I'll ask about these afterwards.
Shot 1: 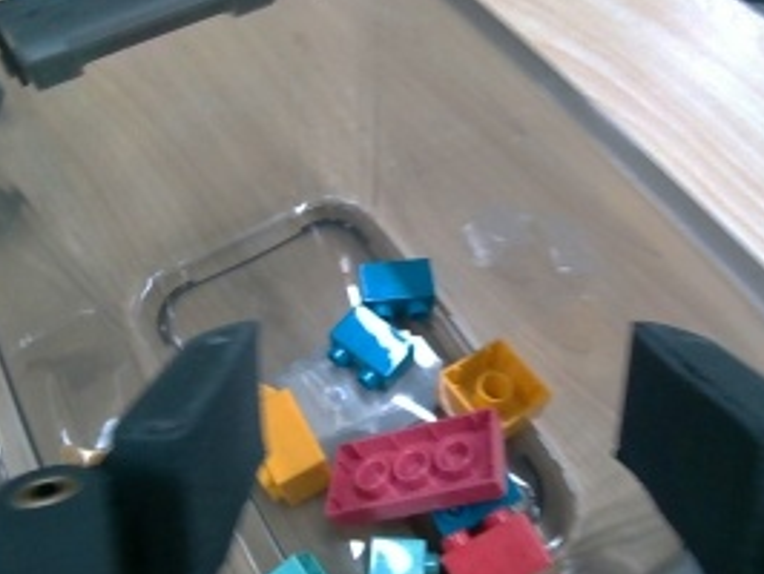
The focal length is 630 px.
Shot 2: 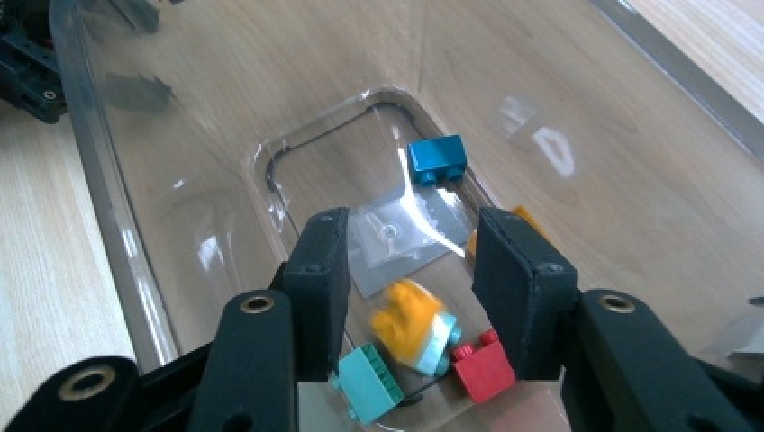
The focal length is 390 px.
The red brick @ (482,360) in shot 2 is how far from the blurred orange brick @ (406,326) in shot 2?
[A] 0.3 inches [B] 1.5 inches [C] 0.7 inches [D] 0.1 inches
B
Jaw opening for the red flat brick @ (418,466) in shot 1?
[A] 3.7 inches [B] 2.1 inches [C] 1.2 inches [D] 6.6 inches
C
